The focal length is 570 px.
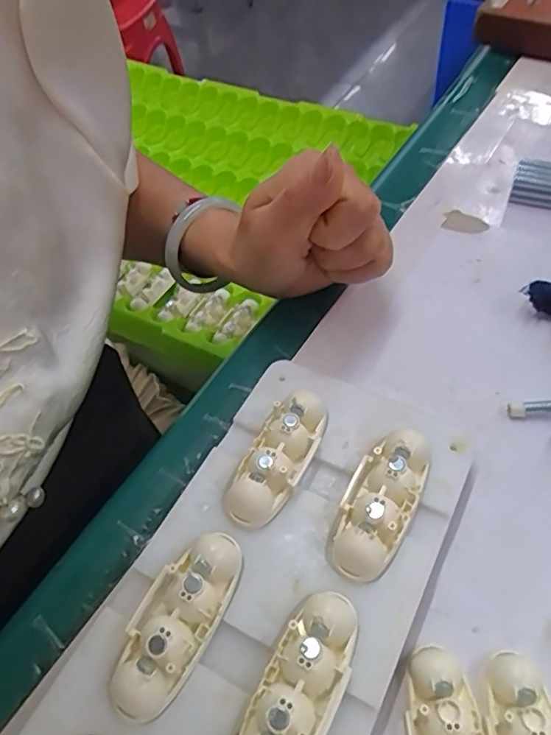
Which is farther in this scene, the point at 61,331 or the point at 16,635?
the point at 61,331

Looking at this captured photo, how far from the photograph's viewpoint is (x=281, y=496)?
22.6cm

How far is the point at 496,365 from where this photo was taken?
0.29 metres

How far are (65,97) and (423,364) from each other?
0.720ft

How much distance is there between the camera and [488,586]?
22.4 centimetres

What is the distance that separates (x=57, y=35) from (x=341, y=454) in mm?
229

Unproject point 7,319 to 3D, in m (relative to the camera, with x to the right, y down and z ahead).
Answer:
(-0.120, -0.022, 0.257)

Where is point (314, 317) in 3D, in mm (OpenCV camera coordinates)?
(21, -28, 317)

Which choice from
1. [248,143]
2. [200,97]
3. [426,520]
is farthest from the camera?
[200,97]

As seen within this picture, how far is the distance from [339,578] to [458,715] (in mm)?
56

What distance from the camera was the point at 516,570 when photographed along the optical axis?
0.23 m

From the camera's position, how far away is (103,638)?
0.20 m

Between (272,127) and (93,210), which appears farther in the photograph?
(272,127)

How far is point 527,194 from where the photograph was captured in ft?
1.18

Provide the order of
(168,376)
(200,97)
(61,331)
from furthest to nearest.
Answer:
(200,97) > (168,376) > (61,331)

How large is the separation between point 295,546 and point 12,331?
0.512ft

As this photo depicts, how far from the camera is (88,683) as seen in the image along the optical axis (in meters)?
0.19

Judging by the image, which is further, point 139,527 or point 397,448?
point 139,527

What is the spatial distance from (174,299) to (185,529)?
0.35 meters

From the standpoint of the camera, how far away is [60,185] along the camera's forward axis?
284 mm

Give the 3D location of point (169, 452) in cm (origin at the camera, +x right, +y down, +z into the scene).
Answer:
(-5.0, 4.0, 27.1)

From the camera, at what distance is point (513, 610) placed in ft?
0.71

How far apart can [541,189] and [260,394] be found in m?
0.23
